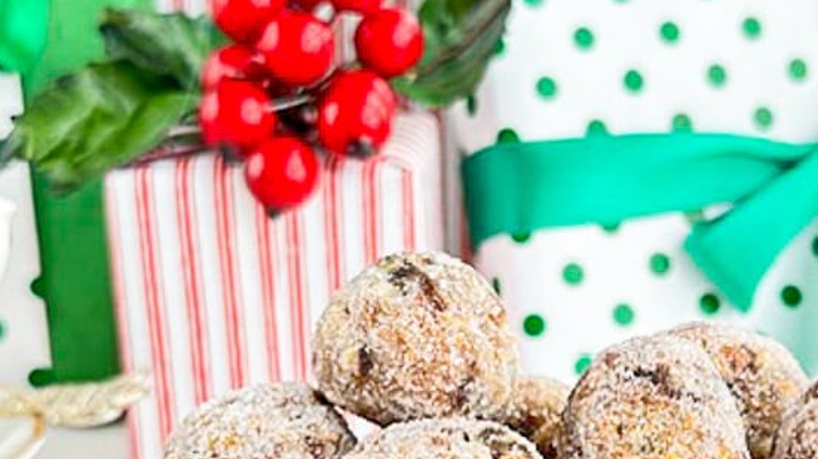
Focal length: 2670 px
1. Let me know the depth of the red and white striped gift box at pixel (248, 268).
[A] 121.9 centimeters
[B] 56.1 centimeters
B
